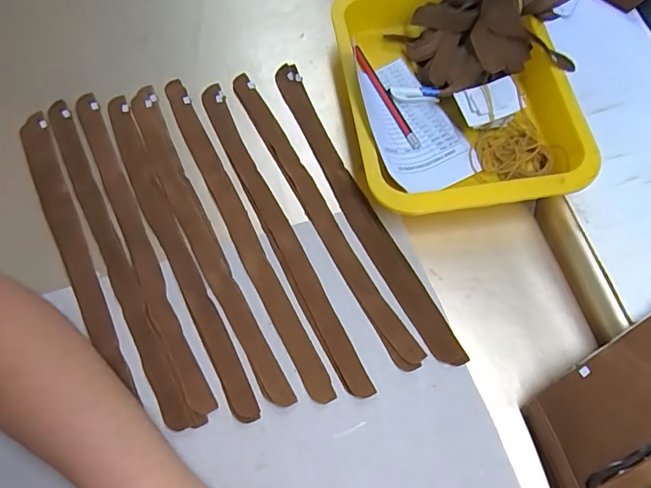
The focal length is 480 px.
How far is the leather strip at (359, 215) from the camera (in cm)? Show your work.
Edges: (278, 71), (452, 365)
True size ≈ 30.6 cm
Apparent size = √((452 − 278)² + (365 − 71)²) = 342 px
Depth = focal length × true size / apparent size = 480 × 30.6 / 342 = 42.9 cm
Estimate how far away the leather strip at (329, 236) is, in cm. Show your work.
Edges: (233, 81), (416, 368)
True size ≈ 30.1 cm
Apparent size = √((416 − 233)² + (368 − 81)²) = 340 px
Depth = focal length × true size / apparent size = 480 × 30.1 / 340 = 42.5 cm
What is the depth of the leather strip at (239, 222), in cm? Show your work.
Edges: (167, 84), (327, 402)
True size ≈ 30.5 cm
Apparent size = √((327 − 167)² + (402 − 84)²) = 356 px
Depth = focal length × true size / apparent size = 480 × 30.5 / 356 = 41.1 cm
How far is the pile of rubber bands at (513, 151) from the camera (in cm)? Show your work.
Edges: (478, 161), (544, 141)
True size ≈ 6.4 cm
Apparent size = √((544 − 478)² + (161 − 141)²) = 69 px
Depth = focal length × true size / apparent size = 480 × 6.4 / 69 = 44.5 cm
